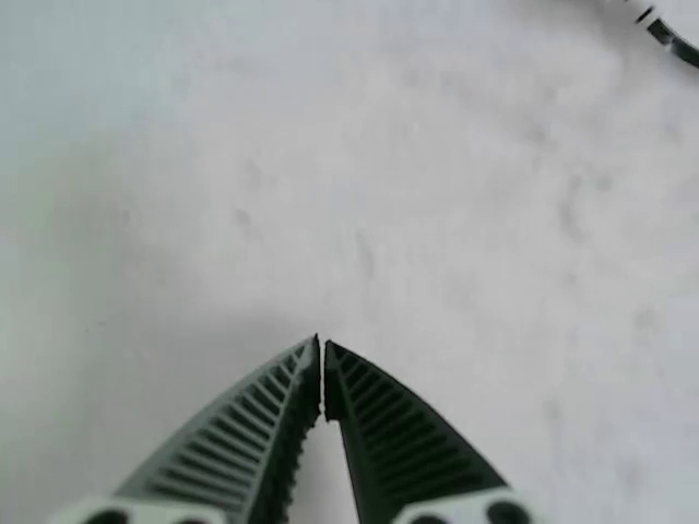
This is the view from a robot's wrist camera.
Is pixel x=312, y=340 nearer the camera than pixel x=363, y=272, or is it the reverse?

The nearer one is pixel x=312, y=340.

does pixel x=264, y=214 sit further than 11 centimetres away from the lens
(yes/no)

yes

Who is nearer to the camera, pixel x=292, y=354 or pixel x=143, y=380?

Should be pixel x=292, y=354.

